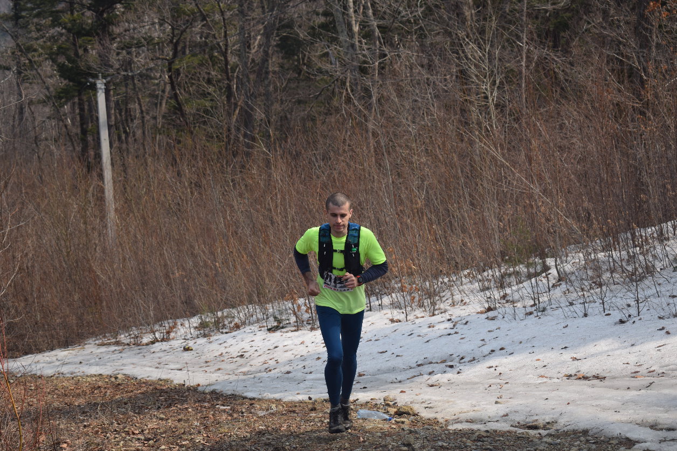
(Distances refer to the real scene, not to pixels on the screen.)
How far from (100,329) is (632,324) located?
15.8 m

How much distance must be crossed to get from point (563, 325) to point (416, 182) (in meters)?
9.09

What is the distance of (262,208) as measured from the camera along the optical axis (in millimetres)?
29219

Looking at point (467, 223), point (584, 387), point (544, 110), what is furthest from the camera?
point (544, 110)

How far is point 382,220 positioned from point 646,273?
693cm

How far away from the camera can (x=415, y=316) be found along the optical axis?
20.1 metres

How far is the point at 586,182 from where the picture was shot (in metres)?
20.8

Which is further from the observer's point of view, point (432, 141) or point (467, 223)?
point (432, 141)

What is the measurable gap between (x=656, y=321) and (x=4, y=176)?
24.6 metres

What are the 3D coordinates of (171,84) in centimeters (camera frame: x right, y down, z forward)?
(-617, -519, 5116)

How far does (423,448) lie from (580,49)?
19829 mm

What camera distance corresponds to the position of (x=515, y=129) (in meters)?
27.6

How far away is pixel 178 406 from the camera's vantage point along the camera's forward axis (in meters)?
14.5

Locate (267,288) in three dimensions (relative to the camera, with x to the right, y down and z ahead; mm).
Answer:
(-1241, 1104, 24281)

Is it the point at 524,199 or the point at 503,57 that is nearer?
the point at 524,199

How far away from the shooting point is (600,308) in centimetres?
1662

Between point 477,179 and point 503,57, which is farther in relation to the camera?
point 503,57

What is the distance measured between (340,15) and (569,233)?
70.7ft

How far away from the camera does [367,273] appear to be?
1004cm

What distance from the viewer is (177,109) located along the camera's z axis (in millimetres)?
54375

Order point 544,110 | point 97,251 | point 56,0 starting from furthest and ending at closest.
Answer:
point 56,0
point 97,251
point 544,110

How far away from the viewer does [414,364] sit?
16203mm

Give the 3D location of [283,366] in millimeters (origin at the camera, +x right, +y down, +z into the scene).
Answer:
(-722, 1839, 18125)
